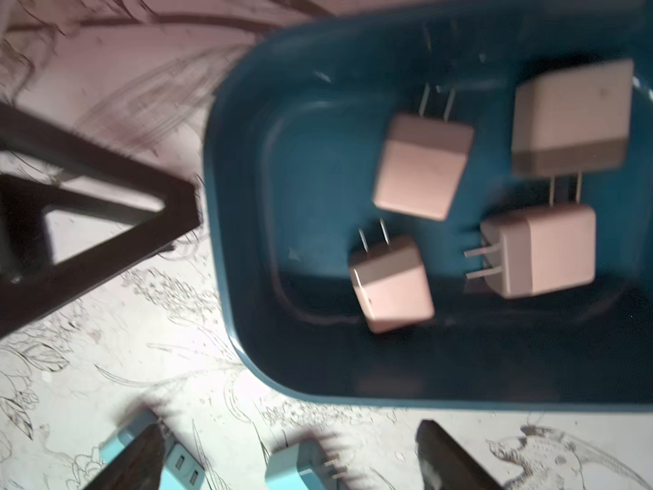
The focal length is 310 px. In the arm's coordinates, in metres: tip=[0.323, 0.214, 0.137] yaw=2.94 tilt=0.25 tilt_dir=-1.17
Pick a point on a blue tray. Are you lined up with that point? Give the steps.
Blue tray: pixel (625, 343)
Spot straight below the gripper: (319, 297)
Offset right in the picture ~ 0.172 m
Offset up in the picture ~ -0.007 m
Picture right, in the arm's axes = (cos(yaw), sin(yaw)) = (cos(2.94), sin(2.94)) = (-0.980, 0.200)
Picture up, in the arm's axes = (-sin(yaw), cos(yaw)) = (-0.200, -0.980)
Move = offset right * picture right + offset up * picture up = 0.172 * (-0.980, 0.200) + (-0.007) * (-0.200, -0.980) = (-0.167, 0.041) m
New position = tip + move = (0.323, 0.214) + (-0.167, 0.041) = (0.156, 0.255) m
Distance to move = sqrt((-0.167)**2 + 0.041**2) = 0.172 m
Lined up (within 0.02 m)? 0.172 >= 0.02, so no
